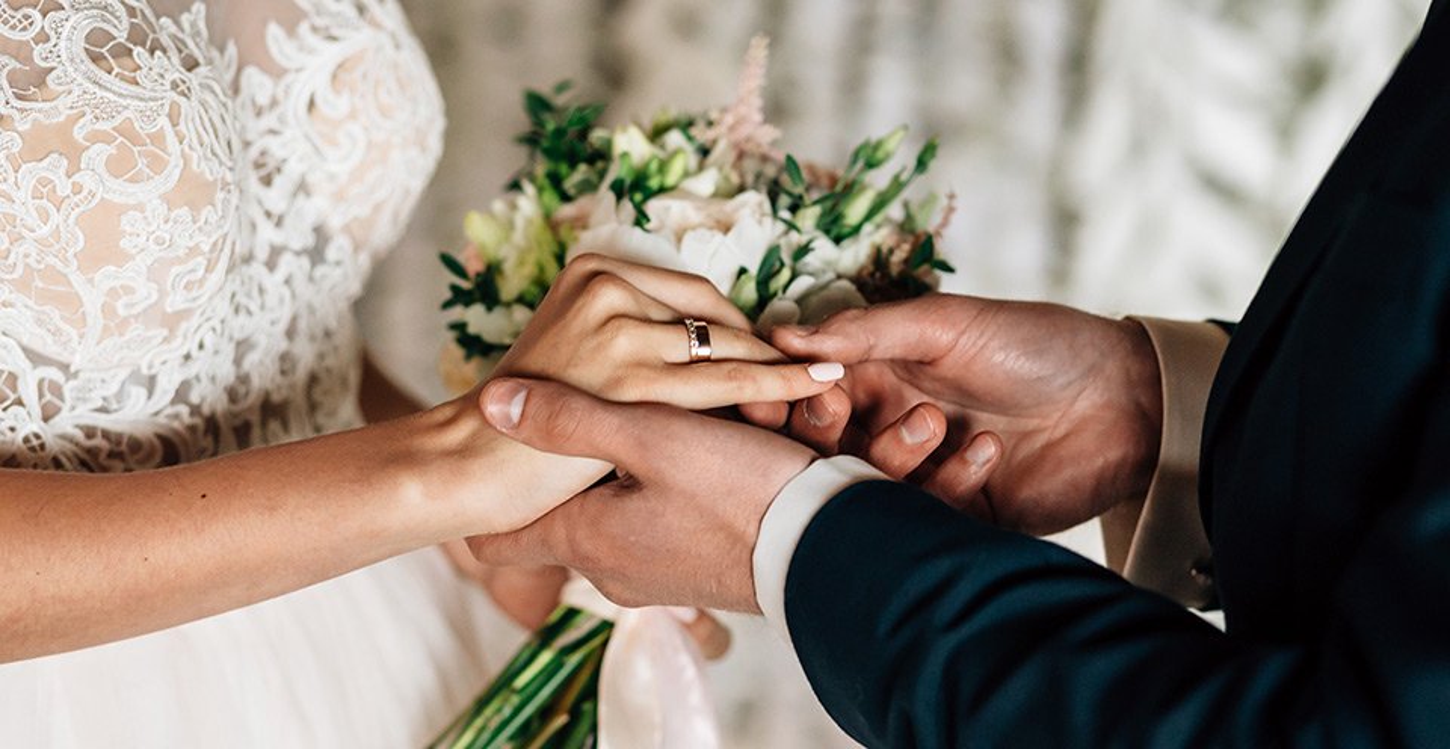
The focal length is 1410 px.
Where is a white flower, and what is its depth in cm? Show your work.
Position in the image: (686, 234)
Endpoints: (580, 234), (781, 234)
Size in the image = 781 - 580 = 201 px
Physical size ≈ 9.3 cm
Distance from the camera = focal length * physical size / size in the image = 1410 * 9.3 / 201 = 65.2 cm
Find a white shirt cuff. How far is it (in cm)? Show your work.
Position in the image: (795, 526)
Endpoints: (757, 601), (840, 455)
Size in the image = sqrt((840 - 757)^2 + (601 - 455)^2) = 168 px
Physical size ≈ 6.7 cm
Distance from the camera = focal length * physical size / size in the image = 1410 * 6.7 / 168 = 56.2 cm
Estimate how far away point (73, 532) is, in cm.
55.5
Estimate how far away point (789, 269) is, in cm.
66.2
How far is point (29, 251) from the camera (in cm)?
56.4
